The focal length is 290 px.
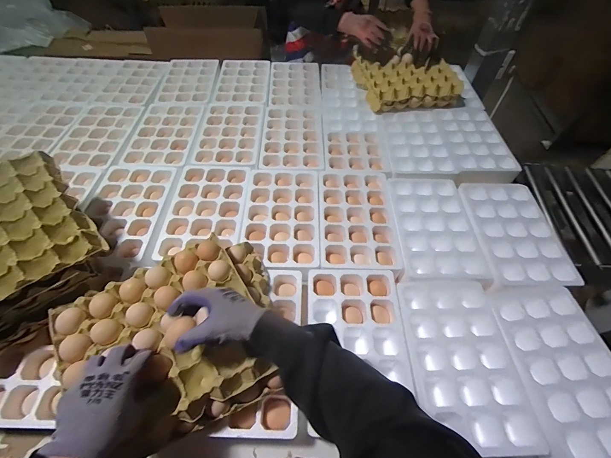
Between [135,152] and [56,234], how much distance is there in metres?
0.41

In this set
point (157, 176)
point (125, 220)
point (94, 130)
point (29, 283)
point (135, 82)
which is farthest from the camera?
point (135, 82)

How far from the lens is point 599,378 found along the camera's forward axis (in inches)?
20.86

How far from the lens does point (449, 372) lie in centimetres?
54.2

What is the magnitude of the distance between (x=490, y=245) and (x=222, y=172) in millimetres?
728

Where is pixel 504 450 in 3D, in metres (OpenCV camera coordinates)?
(0.325, 0.362, 0.479)

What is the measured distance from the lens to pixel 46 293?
19.96 inches

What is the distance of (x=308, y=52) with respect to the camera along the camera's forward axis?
1291mm

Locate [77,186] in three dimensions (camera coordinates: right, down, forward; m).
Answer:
(-0.626, -0.116, 0.804)

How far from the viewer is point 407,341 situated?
0.56 metres

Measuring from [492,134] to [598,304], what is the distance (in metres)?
0.79

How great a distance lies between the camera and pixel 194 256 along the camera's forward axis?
54.8 cm

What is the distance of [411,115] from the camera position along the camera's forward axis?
1010 millimetres

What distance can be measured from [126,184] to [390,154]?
75.9cm

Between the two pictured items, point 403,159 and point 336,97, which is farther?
point 336,97

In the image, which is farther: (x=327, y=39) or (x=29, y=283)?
(x=327, y=39)

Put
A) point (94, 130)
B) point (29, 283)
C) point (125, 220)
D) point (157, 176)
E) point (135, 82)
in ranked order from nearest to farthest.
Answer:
point (29, 283) → point (125, 220) → point (157, 176) → point (94, 130) → point (135, 82)

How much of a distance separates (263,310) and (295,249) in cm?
29.0

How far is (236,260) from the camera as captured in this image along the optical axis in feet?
1.98

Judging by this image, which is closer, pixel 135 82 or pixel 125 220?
pixel 125 220

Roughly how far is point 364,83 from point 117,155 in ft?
2.78

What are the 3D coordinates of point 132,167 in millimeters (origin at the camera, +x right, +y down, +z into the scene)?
(-498, -178, 843)

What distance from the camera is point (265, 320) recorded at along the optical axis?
1.253 ft
